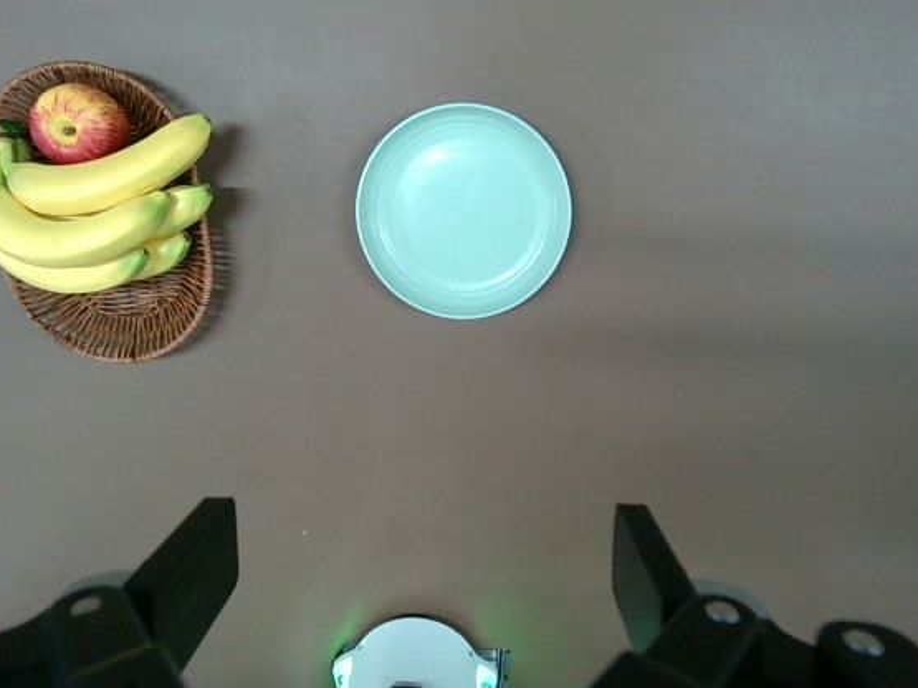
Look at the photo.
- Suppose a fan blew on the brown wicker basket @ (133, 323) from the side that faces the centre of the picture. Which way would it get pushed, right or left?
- left
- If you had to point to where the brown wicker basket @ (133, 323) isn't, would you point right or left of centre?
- right
